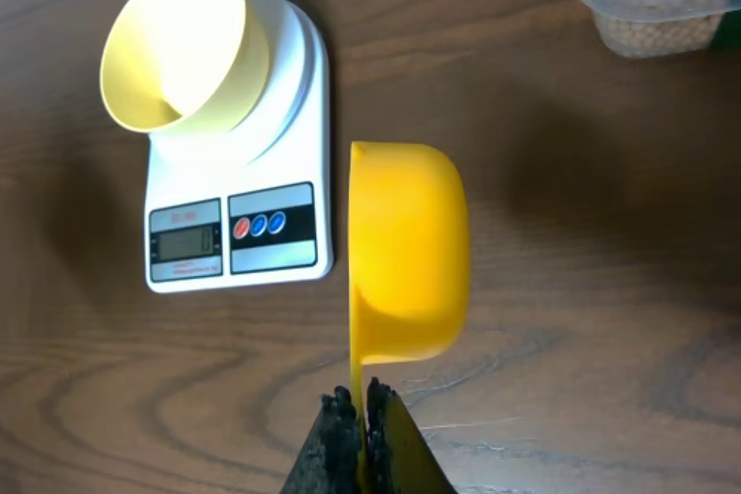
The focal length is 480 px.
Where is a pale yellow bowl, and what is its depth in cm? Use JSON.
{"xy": [186, 55], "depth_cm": 34.2}
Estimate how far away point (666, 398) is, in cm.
22.8
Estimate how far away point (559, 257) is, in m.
0.26
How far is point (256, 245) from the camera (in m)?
0.32
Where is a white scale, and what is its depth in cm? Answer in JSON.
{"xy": [239, 183], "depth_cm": 33.1}
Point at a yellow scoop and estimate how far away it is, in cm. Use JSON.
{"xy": [407, 229], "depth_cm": 9.9}
